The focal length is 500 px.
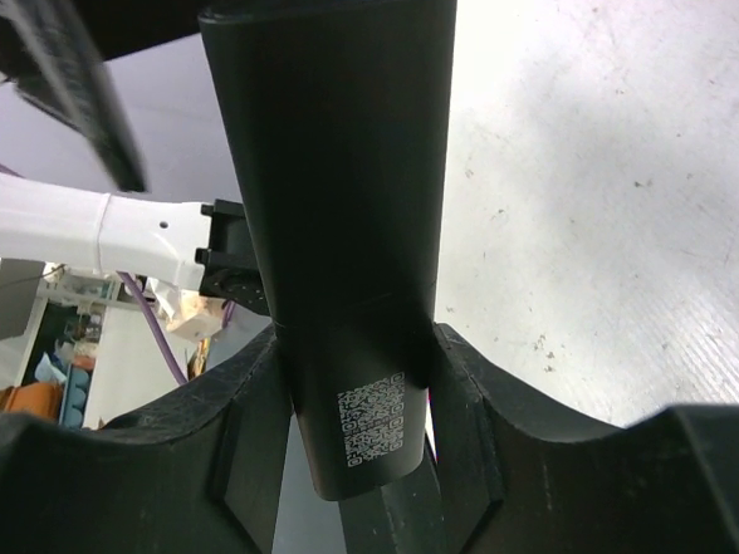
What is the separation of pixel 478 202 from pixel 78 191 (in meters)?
0.313

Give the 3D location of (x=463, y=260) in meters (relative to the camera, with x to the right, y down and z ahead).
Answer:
(0.068, -0.012, 0.360)

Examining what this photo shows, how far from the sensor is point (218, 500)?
0.236 ft

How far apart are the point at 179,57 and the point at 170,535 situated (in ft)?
2.119

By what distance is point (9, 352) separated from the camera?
265.3 centimetres

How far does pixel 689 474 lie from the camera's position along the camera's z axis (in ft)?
0.115

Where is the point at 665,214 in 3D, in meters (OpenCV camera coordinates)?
(0.142, -0.030, 0.234)

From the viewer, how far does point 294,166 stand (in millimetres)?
80

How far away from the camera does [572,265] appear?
0.275m

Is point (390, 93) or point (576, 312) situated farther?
point (576, 312)

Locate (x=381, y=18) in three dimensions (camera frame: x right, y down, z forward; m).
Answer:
(0.002, -0.037, 0.069)

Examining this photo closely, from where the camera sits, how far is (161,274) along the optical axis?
41.2 centimetres

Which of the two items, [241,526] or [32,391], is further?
[32,391]

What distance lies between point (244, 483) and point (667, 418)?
72mm

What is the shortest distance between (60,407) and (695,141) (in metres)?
2.937

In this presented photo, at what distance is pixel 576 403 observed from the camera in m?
0.255

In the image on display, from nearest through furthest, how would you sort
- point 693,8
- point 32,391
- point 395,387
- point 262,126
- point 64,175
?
point 262,126 < point 395,387 < point 693,8 < point 64,175 < point 32,391

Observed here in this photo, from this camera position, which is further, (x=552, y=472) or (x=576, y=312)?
(x=576, y=312)

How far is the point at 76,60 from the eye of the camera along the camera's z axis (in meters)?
0.078

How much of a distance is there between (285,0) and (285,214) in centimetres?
3.3

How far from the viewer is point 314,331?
10.6cm

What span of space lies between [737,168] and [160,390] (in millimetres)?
2873

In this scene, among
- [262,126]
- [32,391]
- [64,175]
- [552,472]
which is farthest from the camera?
[32,391]
